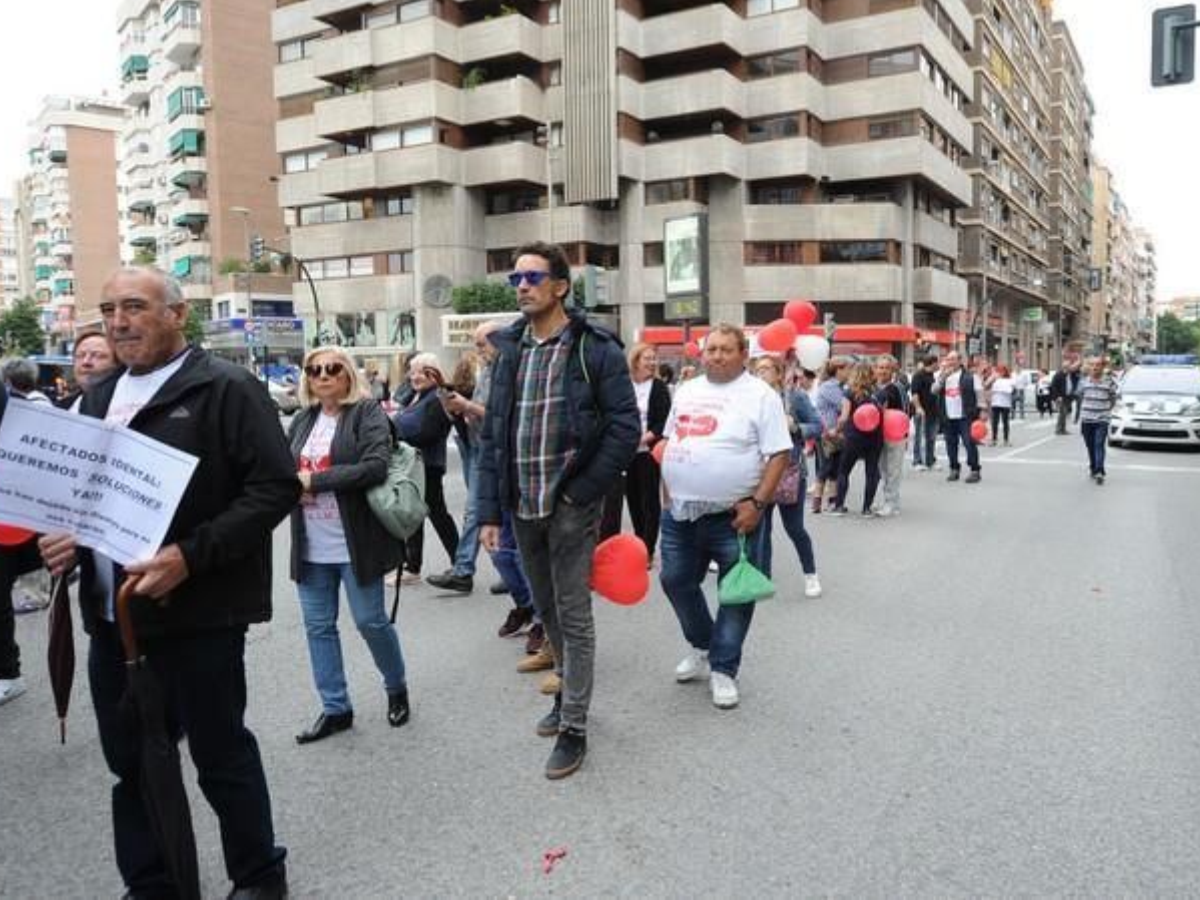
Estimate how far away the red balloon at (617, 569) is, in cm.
389.8
